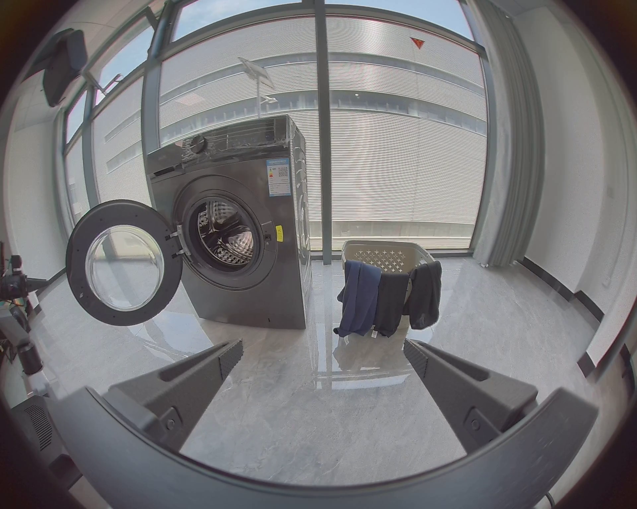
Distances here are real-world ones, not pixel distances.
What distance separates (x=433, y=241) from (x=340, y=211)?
2.961 ft

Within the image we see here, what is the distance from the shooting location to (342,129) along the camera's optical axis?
103.5cm

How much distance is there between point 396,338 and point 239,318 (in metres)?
0.727

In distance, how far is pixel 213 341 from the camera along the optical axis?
67.8 centimetres

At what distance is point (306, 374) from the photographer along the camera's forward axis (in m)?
0.567

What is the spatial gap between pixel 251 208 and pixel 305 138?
822 mm

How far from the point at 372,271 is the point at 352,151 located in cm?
94.8

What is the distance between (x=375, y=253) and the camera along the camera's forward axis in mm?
828

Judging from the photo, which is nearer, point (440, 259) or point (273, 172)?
point (273, 172)

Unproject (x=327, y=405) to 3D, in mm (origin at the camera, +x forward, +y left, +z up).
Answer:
(456, -28, -499)

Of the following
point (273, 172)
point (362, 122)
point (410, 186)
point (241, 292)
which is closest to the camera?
point (273, 172)

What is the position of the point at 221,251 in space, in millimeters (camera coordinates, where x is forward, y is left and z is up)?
(693, 425, 16)

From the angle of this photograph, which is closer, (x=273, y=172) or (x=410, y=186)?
(x=273, y=172)

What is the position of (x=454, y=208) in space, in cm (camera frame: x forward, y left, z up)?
(125.2, -119.1, 40.9)

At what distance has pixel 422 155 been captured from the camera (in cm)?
108.4

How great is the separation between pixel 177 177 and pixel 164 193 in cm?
10.3

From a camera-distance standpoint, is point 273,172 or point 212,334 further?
point 212,334

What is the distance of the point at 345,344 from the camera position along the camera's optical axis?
686 millimetres

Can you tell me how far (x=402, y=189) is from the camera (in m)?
1.212

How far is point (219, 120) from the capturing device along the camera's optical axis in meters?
0.960

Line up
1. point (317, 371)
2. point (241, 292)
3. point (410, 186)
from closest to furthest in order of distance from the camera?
point (317, 371) → point (241, 292) → point (410, 186)

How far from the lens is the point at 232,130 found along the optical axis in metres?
0.405

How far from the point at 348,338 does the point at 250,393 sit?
452 mm
